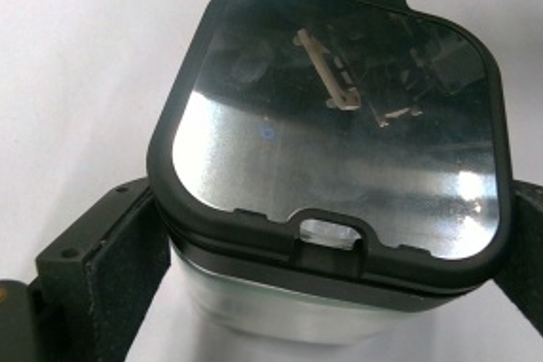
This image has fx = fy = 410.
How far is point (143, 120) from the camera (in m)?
0.185
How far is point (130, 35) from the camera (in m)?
0.208
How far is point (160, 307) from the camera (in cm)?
14.9
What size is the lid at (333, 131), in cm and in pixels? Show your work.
True span ≈ 7.1 cm
Endpoints: (172, 98), (508, 167)
Span in the image = √((508 - 172)² + (167 - 98)²) = 343 px
